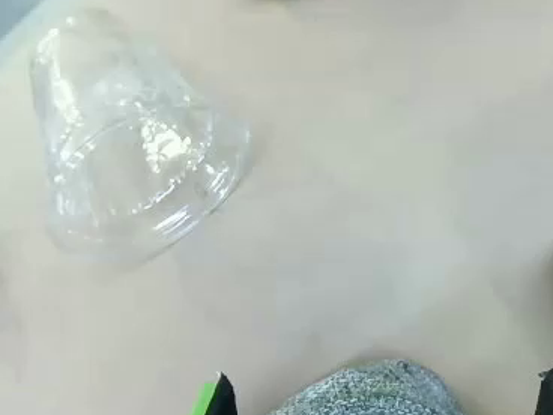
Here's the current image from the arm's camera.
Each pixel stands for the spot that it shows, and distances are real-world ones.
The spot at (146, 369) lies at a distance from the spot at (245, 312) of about 0.062 m.
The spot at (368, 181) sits 0.247 m from the camera.
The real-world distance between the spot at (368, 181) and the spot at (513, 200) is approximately 0.066 m.
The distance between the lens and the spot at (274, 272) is 0.253 m.
